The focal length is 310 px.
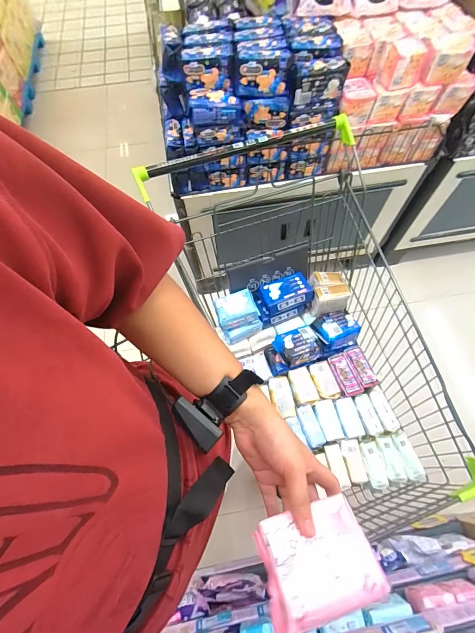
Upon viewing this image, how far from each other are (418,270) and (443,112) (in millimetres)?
1006

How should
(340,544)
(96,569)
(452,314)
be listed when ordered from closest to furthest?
(96,569), (340,544), (452,314)

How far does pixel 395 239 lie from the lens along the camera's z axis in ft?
5.28

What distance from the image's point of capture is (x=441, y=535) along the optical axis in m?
1.15

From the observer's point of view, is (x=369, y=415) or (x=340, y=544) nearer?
(x=340, y=544)

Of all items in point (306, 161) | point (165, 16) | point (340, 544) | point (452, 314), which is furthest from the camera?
point (452, 314)

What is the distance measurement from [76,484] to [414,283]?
6.665 feet

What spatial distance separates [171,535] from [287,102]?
1087 millimetres

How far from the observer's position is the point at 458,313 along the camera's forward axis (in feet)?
5.77

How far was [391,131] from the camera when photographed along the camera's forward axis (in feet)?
3.48

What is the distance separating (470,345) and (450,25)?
1.44 m

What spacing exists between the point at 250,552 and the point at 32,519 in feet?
4.46

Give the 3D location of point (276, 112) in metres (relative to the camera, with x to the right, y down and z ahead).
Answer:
(0.119, -0.626, 0.957)

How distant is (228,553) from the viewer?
4.090 feet

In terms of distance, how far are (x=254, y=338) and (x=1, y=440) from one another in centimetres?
88.2

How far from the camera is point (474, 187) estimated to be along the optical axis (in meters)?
1.38

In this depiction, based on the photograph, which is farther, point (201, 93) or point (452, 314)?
point (452, 314)

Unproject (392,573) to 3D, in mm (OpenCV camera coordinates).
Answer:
(474, 783, 949)

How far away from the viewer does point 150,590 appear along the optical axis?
11.51 inches

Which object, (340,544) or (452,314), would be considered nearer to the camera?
(340,544)

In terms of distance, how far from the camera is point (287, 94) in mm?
920

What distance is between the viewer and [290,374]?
39.33 inches

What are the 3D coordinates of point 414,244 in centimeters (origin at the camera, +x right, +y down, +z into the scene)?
(96.5, -39.5, 170.1)
